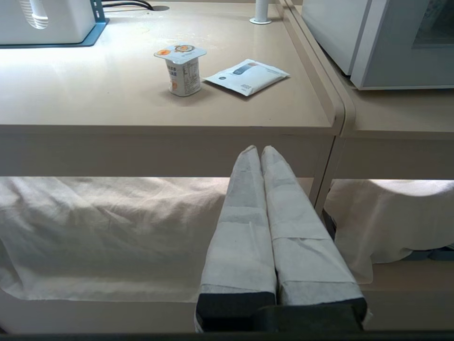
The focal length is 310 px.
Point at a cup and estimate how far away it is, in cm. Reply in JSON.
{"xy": [181, 71], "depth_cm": 45.5}
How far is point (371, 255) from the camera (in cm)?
79.7
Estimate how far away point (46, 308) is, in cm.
79.0
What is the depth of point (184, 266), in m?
0.764
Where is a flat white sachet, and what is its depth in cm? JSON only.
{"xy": [246, 75], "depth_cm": 53.2}
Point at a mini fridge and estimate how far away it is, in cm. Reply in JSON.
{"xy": [404, 42], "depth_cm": 44.8}
